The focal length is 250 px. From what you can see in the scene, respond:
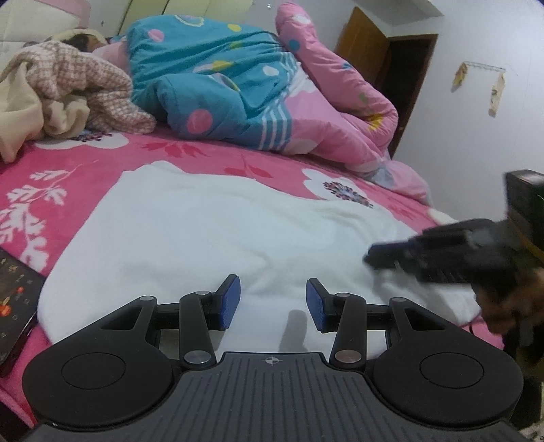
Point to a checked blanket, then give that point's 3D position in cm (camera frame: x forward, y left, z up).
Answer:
[78, 92], at (31.9, 35.9, 24.3)

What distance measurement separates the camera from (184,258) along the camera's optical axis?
156mm

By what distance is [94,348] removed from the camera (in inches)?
2.12

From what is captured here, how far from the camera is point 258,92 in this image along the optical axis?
649 millimetres

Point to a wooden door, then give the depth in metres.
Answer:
[362, 46], 2.106 metres

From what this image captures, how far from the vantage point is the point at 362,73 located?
2.34 m

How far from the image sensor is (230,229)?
0.724ft

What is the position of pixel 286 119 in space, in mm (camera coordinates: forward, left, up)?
(597, -35, 260)

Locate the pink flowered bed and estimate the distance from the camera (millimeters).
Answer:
(68, 163), 239 millimeters

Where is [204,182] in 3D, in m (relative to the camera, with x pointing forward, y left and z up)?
(0.298, 0.083, 0.050)

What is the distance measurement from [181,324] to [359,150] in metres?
0.75

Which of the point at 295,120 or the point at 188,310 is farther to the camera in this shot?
the point at 295,120

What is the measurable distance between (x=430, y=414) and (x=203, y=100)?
57.2cm

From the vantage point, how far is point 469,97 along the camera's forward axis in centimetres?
133.5

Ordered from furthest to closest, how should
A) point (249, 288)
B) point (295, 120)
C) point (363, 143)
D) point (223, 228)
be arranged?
point (363, 143) > point (295, 120) > point (223, 228) > point (249, 288)

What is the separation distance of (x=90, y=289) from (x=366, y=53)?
302.7 cm

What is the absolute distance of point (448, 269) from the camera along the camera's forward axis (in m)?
0.16

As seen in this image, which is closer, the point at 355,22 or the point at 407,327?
the point at 407,327

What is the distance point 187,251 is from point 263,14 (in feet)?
8.98

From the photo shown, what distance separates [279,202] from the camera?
1.062ft

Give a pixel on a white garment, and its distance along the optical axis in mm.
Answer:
(211,231), 205 mm
